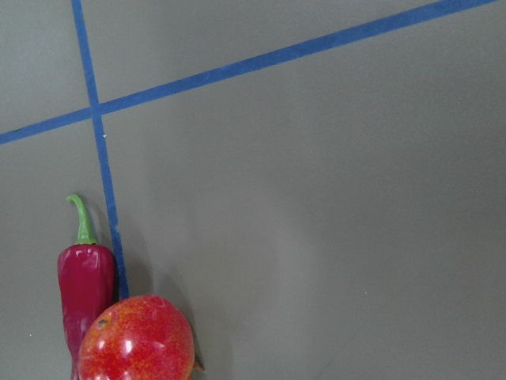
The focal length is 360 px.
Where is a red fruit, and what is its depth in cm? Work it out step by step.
Pixel: (139, 340)
Edges: (84, 337), (192, 337)
Span in the image = 192 - 84 = 108 px
True span: about 7.3 cm
Depth = focal length * true span / span in the image = 360 * 7.3 / 108 = 24.3 cm
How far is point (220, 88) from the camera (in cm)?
28.2
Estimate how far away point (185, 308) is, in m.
0.30
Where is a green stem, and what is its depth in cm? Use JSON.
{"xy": [84, 233], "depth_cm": 30.7}
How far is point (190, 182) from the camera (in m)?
0.29
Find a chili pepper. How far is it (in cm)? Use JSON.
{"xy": [87, 263], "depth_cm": 29.2}
